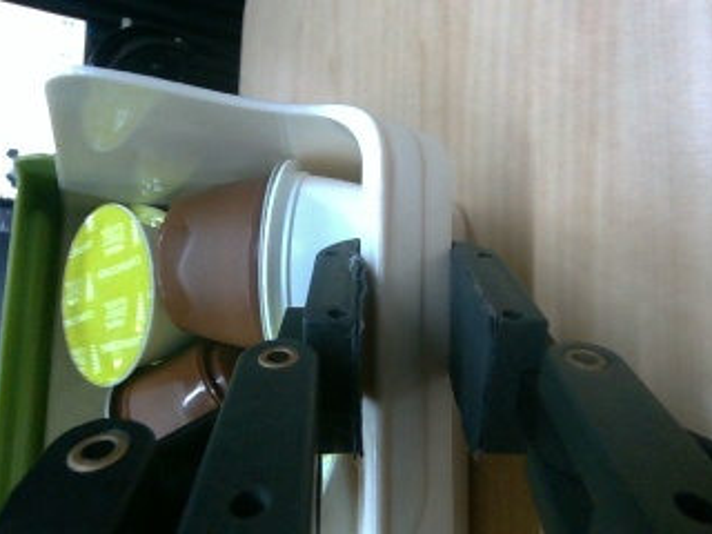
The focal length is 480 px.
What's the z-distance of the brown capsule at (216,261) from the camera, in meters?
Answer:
roughly 0.100m
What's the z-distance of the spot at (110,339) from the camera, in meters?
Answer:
roughly 0.126m
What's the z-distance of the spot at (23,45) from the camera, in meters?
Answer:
roughly 1.565m
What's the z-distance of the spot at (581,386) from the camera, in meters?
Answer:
roughly 0.063m
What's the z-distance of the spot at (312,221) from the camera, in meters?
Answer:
roughly 0.096m
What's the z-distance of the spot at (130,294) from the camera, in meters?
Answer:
roughly 0.121m
